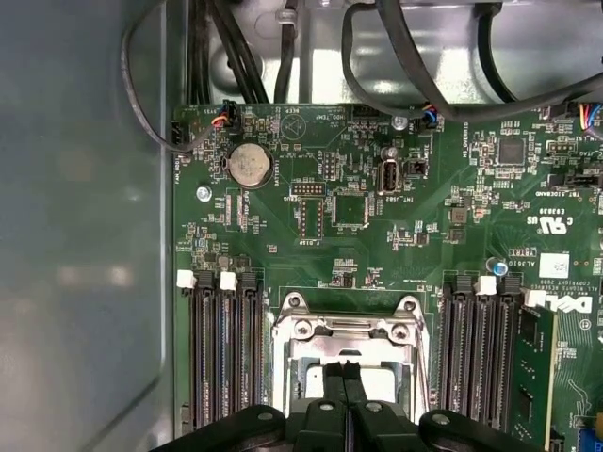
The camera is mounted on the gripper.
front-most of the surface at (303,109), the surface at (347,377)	surface at (347,377)
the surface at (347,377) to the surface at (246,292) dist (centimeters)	6
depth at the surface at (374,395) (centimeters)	17
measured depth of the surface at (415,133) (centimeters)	18
